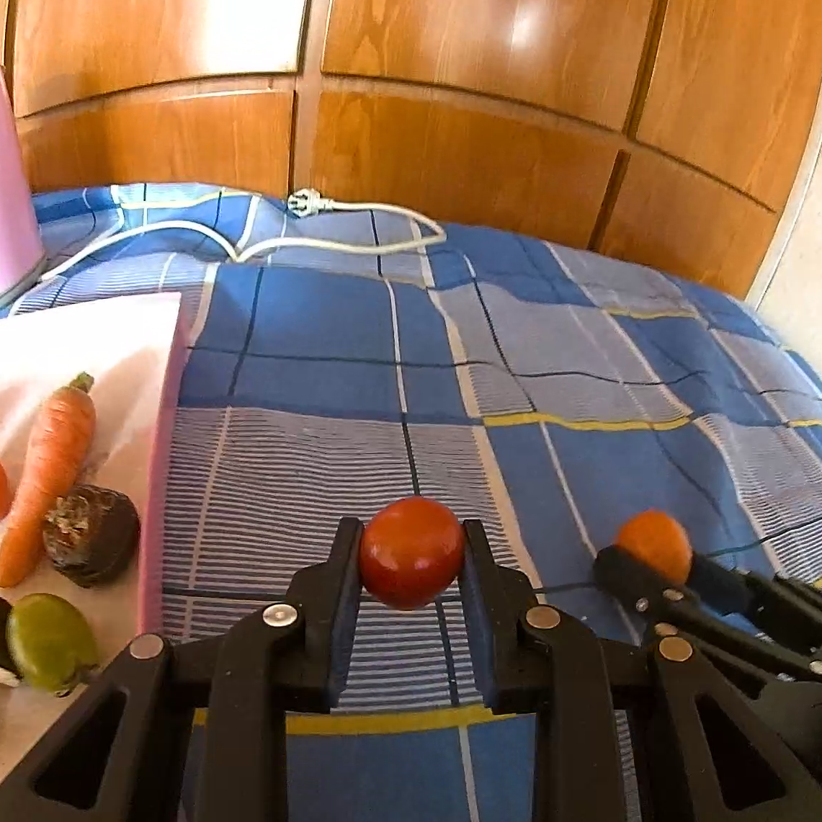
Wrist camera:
Q1. If the red tomato located at <413, 544> is to end up where the carrot is now, must it go left or right in the camera view?
A1. Left

Q2. Which way, left or right, is the correct direction to pan the camera to centre the carrot?
A2. Left

